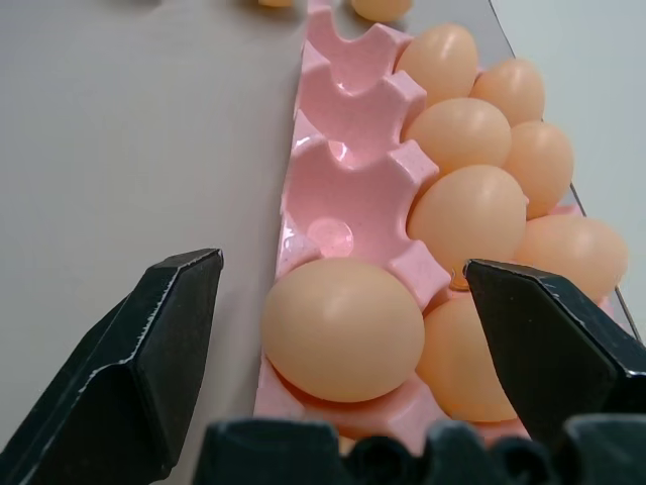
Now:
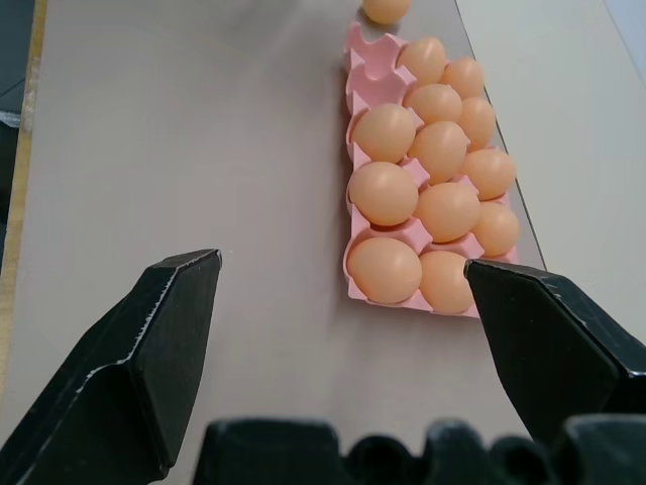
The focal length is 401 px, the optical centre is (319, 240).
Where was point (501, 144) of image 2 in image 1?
[573, 199]
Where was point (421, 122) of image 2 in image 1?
[435, 168]
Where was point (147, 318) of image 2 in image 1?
on the gripper
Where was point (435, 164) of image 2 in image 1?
[464, 252]
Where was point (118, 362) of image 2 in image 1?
on the gripper
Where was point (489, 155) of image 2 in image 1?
[570, 227]
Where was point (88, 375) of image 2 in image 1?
on the gripper
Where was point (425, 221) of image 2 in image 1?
[444, 390]
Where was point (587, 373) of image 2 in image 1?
on the gripper
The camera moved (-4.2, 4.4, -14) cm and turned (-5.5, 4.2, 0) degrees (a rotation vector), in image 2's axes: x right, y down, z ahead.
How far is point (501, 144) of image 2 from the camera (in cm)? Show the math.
Same point in image 1: (573, 199)
Lens distortion: small
With the camera's turn undone = (573, 199) rotated by (5.5, -4.2, 0) degrees = (537, 162)
Disparity in x = 537 - 501 = 36 px
Pixels from centre = 537 - 319 = 218 px
Depth = (focal length · move right - pixels from centre · move ahead) / disparity = (401 · (-4.2) - 218 · (-14)) / 36 = (-1684.2 - (-3052)) / 36 = 1367.8 / 36 = 38.0 cm
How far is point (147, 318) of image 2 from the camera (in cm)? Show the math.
Same point in image 1: it moves with the camera, so can't triangulate
Estimated depth ≈ 6.2 cm
